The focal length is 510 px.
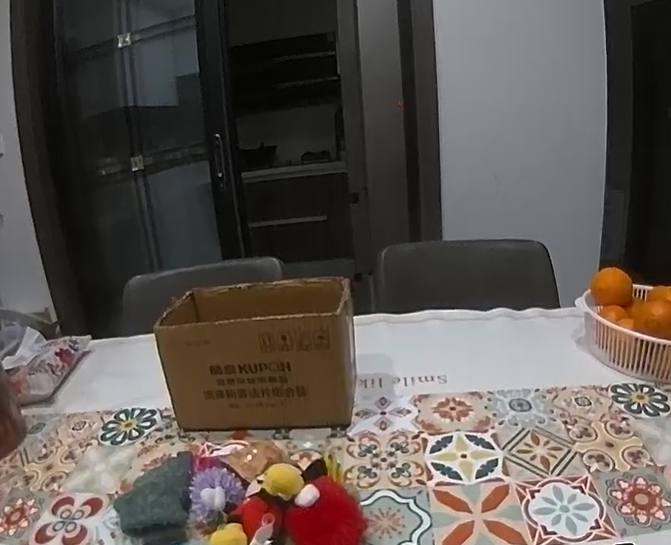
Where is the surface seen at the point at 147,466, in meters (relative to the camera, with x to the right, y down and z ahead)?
(-0.244, 0.232, 0.577)

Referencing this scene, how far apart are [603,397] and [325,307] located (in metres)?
0.41

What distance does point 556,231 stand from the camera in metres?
1.70

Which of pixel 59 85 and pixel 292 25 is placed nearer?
pixel 59 85

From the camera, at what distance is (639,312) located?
65.3 cm

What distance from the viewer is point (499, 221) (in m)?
1.72

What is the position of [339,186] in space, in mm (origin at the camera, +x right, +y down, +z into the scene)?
(20, -641, 3714)

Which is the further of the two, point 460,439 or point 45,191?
point 45,191

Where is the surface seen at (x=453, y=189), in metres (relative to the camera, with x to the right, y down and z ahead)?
(0.393, -0.295, 1.699)

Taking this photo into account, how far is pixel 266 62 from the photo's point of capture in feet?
12.01

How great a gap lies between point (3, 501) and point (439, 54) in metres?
1.65

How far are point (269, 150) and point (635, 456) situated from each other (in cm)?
375.0

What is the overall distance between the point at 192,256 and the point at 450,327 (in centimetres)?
135.6

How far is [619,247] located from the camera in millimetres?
3450

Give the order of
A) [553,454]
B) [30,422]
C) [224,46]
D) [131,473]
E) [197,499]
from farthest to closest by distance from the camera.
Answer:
1. [224,46]
2. [30,422]
3. [131,473]
4. [553,454]
5. [197,499]

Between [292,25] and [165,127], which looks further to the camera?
[292,25]

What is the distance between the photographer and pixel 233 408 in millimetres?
620

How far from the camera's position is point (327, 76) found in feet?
12.09

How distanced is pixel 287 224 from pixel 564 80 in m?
2.56

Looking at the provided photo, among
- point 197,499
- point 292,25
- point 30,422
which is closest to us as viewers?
point 197,499

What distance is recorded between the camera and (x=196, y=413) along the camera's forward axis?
2.060 feet

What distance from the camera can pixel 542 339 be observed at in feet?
2.66

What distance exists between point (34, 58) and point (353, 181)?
144.2 centimetres
